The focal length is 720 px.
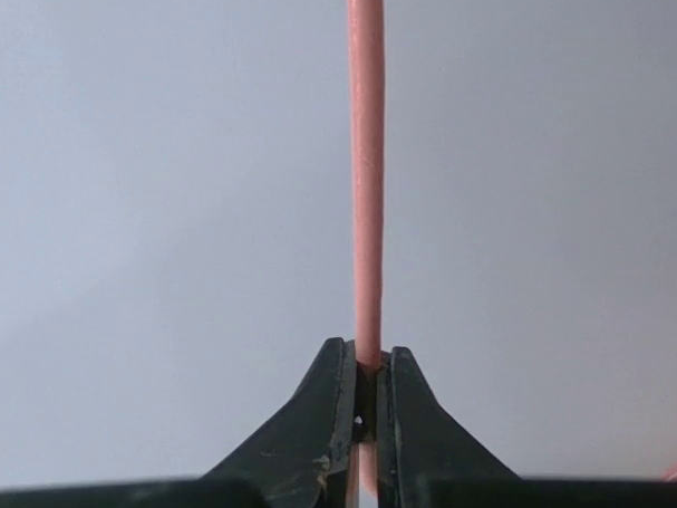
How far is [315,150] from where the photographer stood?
0.434 m

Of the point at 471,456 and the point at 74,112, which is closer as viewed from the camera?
the point at 471,456

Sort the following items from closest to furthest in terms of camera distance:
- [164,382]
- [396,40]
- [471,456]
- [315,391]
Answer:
1. [471,456]
2. [315,391]
3. [396,40]
4. [164,382]

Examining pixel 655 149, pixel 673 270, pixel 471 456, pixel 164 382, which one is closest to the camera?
pixel 471 456

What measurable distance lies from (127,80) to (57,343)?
0.203 metres

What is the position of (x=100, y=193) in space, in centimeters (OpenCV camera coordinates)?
(-14.3, -3.6, 44.4)

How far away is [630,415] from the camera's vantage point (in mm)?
571

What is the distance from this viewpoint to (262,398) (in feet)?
1.787

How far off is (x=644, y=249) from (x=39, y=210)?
39.3 centimetres

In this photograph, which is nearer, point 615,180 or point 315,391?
point 315,391

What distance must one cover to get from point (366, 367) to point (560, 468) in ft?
1.748

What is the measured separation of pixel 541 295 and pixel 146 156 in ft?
0.911

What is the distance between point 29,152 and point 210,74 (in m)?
0.117

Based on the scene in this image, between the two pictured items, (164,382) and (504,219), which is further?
(164,382)

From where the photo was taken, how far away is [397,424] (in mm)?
100

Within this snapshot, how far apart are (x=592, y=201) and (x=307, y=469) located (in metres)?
0.414

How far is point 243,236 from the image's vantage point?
18.32 inches

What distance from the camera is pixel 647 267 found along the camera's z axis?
488mm

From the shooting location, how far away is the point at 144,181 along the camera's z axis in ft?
1.445

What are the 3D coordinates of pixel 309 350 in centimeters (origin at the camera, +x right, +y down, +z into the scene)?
(-2.0, 7.0, 51.9)

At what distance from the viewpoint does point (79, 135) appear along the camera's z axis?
423mm

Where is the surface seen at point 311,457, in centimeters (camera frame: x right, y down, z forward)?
(-0.3, 2.6, 9.0)

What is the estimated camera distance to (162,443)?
56.6 centimetres
